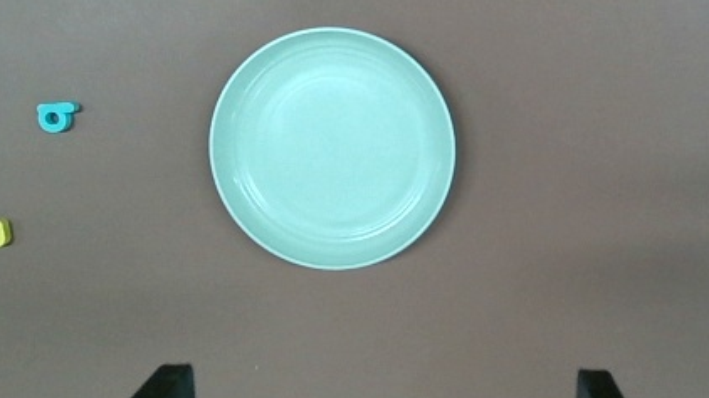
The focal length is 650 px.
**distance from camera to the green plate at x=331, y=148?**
about 544 millimeters

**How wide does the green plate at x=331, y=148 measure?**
about 200 millimeters

